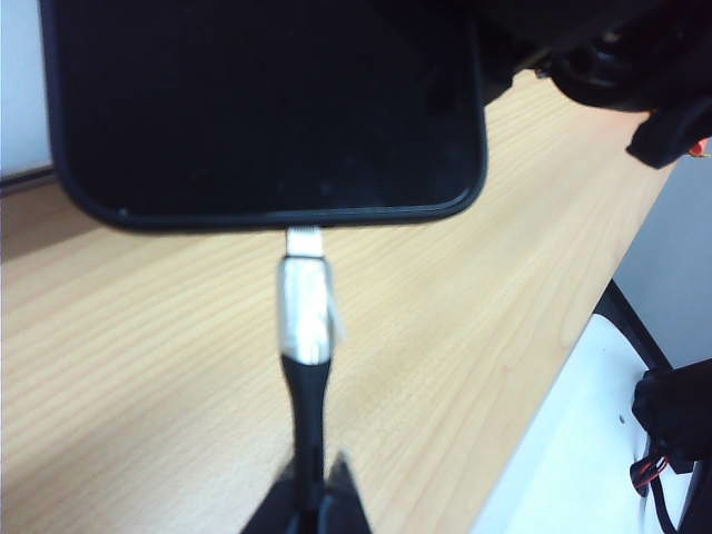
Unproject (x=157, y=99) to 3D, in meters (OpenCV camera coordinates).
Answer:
(-0.032, -0.026, 0.077)

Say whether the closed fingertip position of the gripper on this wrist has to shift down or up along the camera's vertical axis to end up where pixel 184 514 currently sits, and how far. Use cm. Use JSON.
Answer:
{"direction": "down", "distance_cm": 3.6}

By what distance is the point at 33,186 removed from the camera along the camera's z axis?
0.529 feet

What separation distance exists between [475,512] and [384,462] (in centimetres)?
5.3

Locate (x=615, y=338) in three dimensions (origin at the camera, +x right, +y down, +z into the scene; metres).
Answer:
(0.182, 0.051, 0.369)

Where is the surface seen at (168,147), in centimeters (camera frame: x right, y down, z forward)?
(-3.0, -1.8, 7.7)

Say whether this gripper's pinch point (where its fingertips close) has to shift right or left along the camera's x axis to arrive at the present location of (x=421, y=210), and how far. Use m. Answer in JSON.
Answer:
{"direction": "right", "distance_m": 0.019}

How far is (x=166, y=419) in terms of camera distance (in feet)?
0.525

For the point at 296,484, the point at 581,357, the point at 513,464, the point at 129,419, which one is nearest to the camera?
the point at 296,484

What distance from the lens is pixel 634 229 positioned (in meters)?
0.483

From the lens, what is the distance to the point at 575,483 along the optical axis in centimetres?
27.2

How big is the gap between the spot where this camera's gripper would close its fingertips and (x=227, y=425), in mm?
86

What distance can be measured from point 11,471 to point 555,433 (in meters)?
0.249

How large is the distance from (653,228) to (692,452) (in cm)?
164.2

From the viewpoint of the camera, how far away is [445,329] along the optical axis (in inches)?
10.18

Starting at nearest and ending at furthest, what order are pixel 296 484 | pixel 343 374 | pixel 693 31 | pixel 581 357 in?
1. pixel 296 484
2. pixel 693 31
3. pixel 343 374
4. pixel 581 357

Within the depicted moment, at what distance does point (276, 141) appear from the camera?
8.4cm

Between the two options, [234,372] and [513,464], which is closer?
[234,372]

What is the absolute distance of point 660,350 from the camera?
188.0cm

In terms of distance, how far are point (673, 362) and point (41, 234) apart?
2.102 meters

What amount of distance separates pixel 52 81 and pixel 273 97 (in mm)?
32

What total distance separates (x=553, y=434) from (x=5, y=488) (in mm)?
247

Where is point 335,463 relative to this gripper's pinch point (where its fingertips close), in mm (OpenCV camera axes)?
(-2, 35, 93)

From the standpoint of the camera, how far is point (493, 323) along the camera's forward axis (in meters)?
0.286

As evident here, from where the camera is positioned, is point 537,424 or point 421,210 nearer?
point 421,210

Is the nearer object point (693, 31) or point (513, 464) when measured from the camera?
point (693, 31)

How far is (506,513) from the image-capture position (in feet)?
0.764
